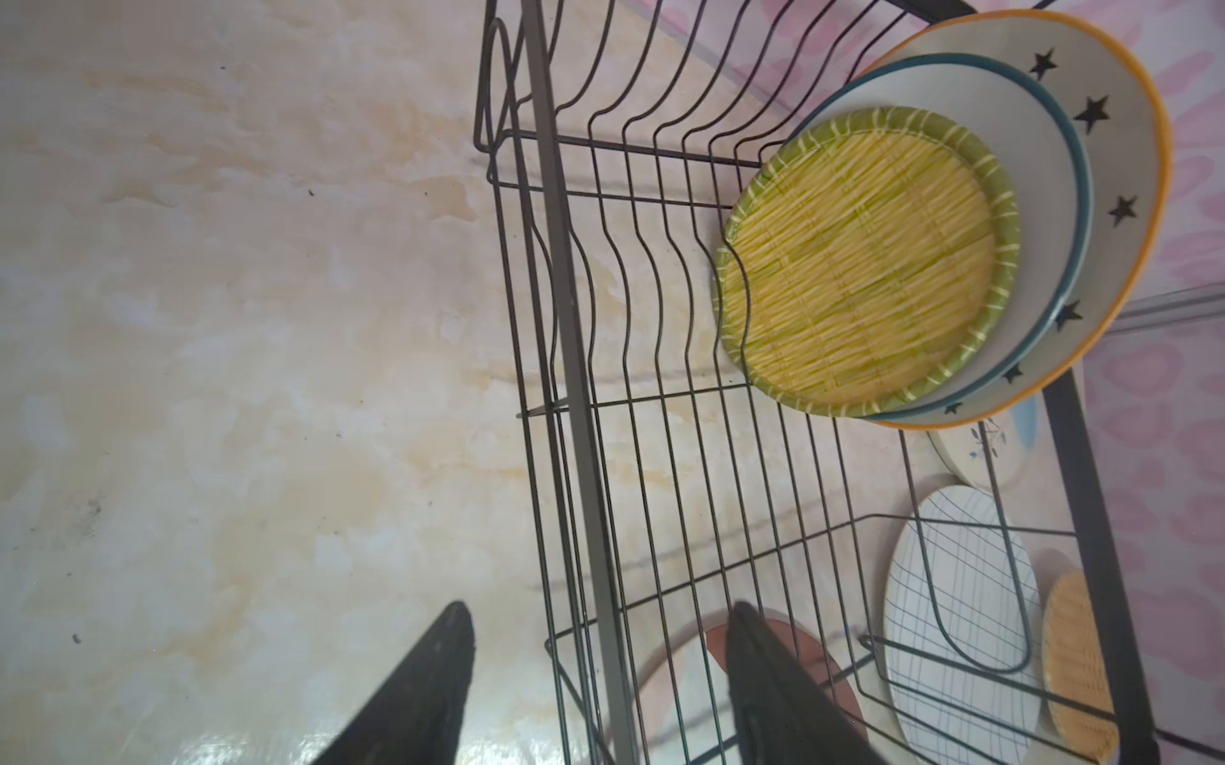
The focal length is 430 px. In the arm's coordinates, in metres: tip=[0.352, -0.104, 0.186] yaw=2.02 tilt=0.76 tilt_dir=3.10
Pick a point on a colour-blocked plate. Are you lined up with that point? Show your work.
Colour-blocked plate: at (984, 94)
Spot straight below the gripper: (468, 532)
Error right in the image ~ 0.223 m
Error up in the image ~ 0.211 m
Image right, in the arm's axes = (cos(yaw), sin(yaw)) = (cos(2.02), sin(2.02)) = (-0.434, 0.901)
Image up, in the arm's axes = (-sin(yaw), cos(yaw)) = (-0.901, -0.434)
Move = error right * image right + error up * image up = 0.223 * (-0.434, 0.901) + 0.211 * (-0.901, -0.434) = (-0.287, 0.109) m
New position = tip + move = (0.352, -0.104) + (-0.287, 0.109) = (0.065, 0.005) m
Distance to move = sqrt((-0.287)**2 + 0.109**2) = 0.307 m
Lined up (within 0.02 m)? 0.307 >= 0.02, so no
